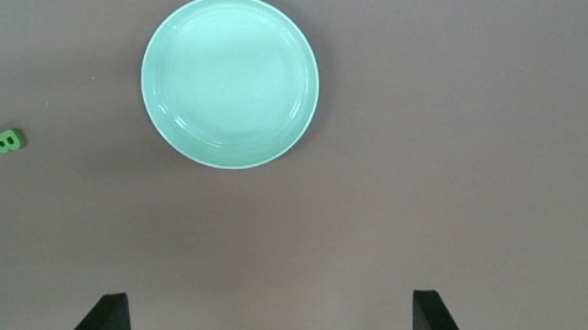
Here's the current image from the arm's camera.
(1) how far is the green plate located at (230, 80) off the gripper centerline, left or right? Roughly is fine. Use a full sentence.
Solution: I need to move sideways to line up with the green plate, and the move is 7 cm left.
(2) Robot, how far forward along the tool axis is the green plate from your fingertips? Roughly is fine. Use a full sentence.
Solution: The approach-axis offset between the TCP and the green plate is 40 cm.
